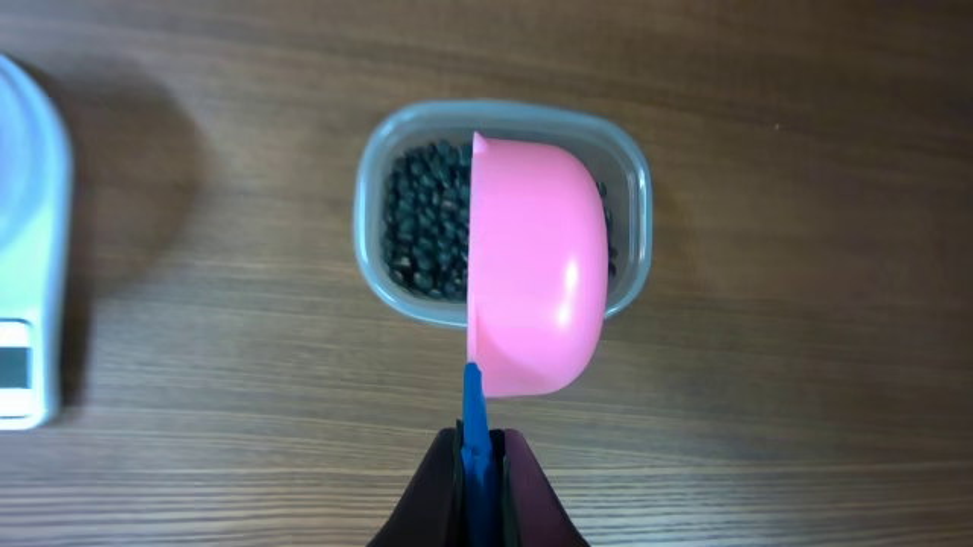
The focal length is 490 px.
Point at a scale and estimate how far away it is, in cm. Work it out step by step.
Location: (35, 151)
Opposite edges: (35, 84), (35, 426)
Apparent span = 426 - 84 = 342 px
Physical span ≈ 19.3 cm
Depth = focal length · physical span / apparent span = 490 · 19.3 / 342 = 27.7 cm
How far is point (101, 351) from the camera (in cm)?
29.4
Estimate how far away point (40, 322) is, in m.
0.270
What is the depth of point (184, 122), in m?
0.309
